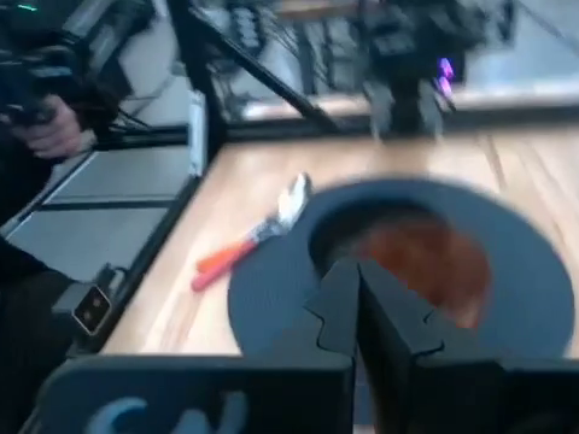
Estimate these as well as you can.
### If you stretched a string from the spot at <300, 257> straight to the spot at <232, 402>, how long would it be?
roughly 46.8 centimetres

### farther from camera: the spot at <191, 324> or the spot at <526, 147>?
the spot at <526, 147>

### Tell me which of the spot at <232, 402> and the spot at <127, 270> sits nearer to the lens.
the spot at <232, 402>

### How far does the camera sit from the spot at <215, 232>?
roughly 58.4 centimetres

